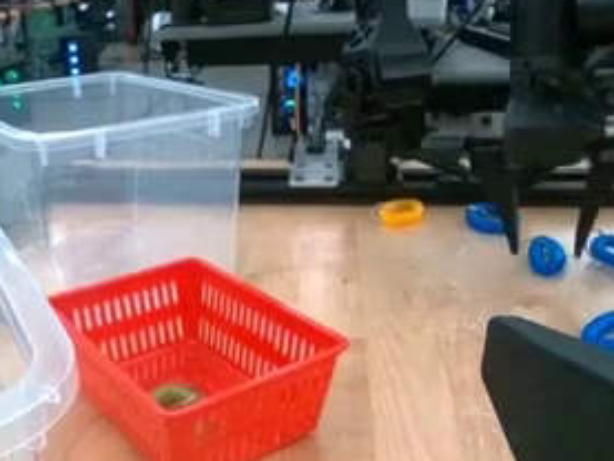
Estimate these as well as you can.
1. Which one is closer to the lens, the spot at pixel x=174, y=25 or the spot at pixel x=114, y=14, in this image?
spot at pixel x=174, y=25
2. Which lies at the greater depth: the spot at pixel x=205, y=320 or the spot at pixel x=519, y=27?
spot at pixel x=519, y=27
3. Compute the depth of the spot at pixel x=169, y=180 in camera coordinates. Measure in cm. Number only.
47.7
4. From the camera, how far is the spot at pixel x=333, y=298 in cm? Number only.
54.7
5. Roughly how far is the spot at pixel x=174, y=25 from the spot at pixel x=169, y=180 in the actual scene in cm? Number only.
67.4
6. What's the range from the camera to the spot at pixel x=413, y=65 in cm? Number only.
70.4
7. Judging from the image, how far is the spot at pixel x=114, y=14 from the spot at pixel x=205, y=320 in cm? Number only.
421.7
